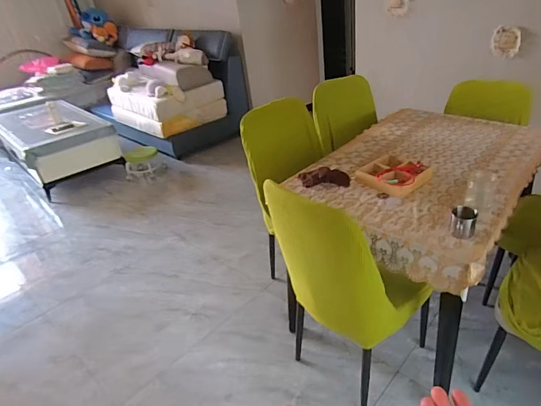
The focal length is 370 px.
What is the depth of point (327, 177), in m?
1.41
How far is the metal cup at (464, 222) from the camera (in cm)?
109.8
